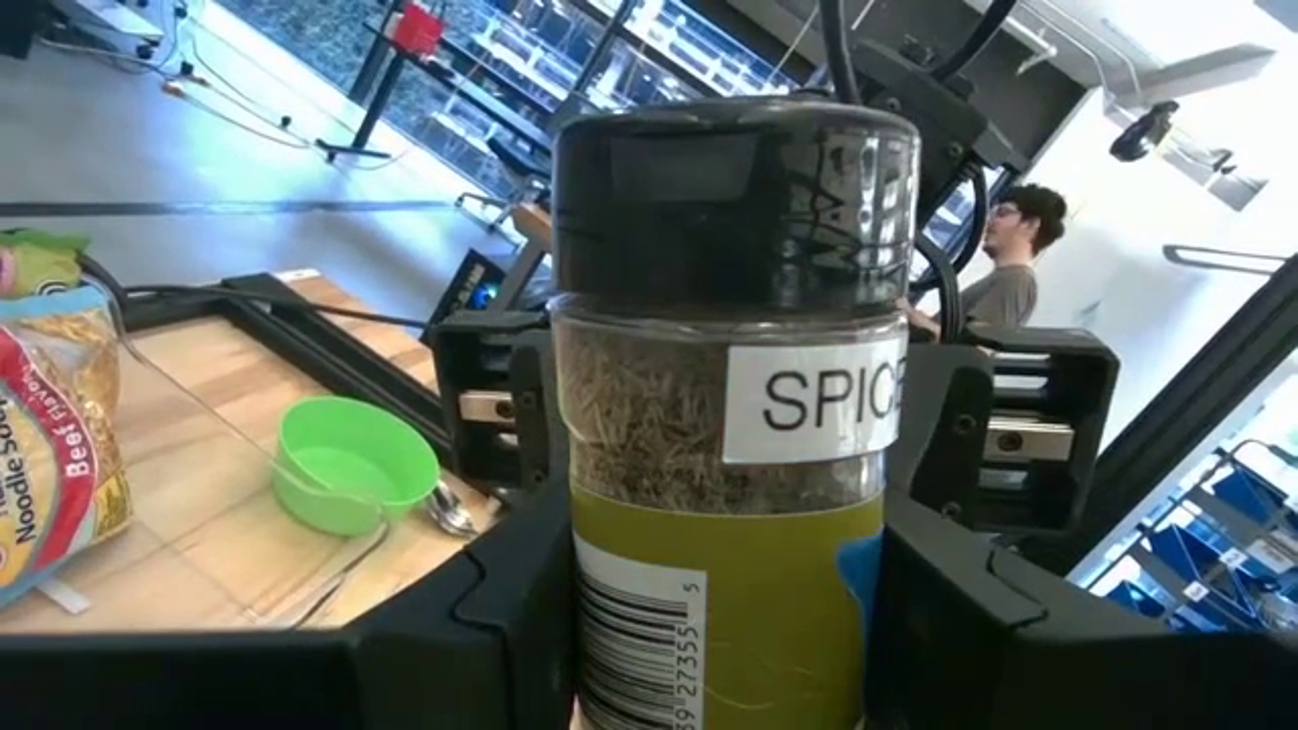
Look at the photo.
**is the black lid at column 737, row 199 over 0.9 centimetres wide**
yes

**Please, the length of the black lid at column 737, row 199?**
3.9 centimetres

**Need depth of the black lid at column 737, row 199 from the camera.**
6.4 centimetres

